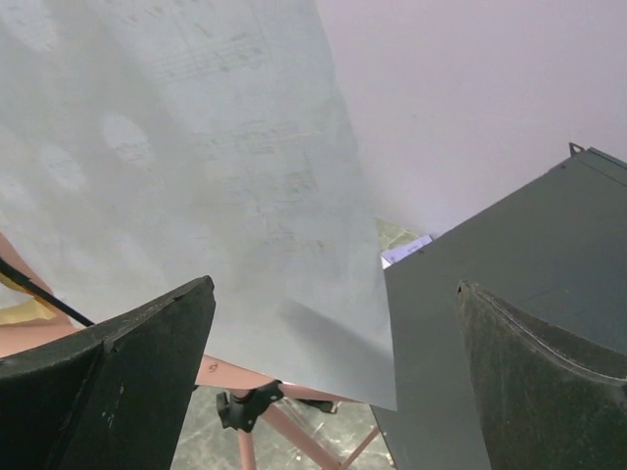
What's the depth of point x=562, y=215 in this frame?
342 mm

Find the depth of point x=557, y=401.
71 mm

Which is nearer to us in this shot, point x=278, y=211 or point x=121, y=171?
Point x=278, y=211

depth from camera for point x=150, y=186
165 mm

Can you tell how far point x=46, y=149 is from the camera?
174 mm

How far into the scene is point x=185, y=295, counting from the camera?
125 mm

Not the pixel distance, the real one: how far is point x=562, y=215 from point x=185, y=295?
331 mm

